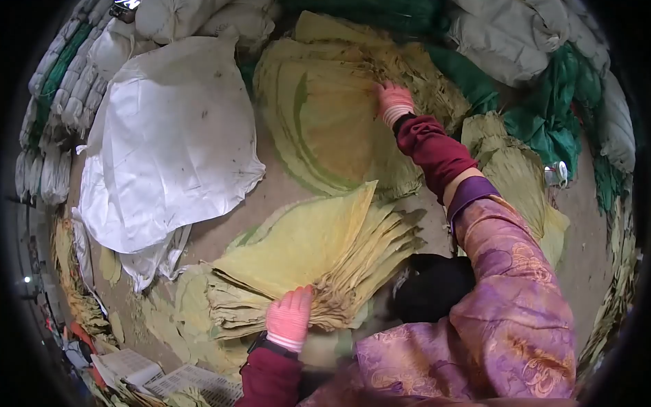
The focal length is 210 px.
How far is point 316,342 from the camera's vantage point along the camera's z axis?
1.571ft

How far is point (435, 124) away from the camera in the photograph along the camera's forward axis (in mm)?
354

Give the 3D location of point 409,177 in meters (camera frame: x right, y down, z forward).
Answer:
(0.251, -0.075, 0.595)

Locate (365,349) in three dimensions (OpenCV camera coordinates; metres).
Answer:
(0.047, 0.174, 0.206)

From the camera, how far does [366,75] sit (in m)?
0.454

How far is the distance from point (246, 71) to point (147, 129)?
455mm

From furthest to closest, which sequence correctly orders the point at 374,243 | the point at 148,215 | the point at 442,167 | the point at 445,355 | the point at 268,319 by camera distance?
1. the point at 148,215
2. the point at 374,243
3. the point at 268,319
4. the point at 442,167
5. the point at 445,355

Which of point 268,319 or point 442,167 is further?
point 268,319

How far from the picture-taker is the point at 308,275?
44.8 centimetres

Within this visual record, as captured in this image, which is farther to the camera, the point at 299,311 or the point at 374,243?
the point at 374,243

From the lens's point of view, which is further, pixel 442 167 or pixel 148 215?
pixel 148 215

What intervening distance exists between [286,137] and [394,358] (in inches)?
25.16

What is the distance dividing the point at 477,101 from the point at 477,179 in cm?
53.2

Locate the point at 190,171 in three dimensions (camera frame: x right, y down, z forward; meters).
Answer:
(-0.470, -0.108, 0.627)

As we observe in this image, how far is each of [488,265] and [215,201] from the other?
716 mm

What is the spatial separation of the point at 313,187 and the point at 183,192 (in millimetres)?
454

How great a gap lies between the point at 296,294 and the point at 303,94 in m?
0.526

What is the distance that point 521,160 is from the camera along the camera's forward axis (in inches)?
19.84

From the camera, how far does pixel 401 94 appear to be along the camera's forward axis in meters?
0.421

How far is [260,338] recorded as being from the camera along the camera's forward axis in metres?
0.349

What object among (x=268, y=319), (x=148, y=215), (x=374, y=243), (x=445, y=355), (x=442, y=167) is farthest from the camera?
(x=148, y=215)

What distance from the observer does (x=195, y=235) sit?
2.231 feet

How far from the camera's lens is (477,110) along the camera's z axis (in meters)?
0.539
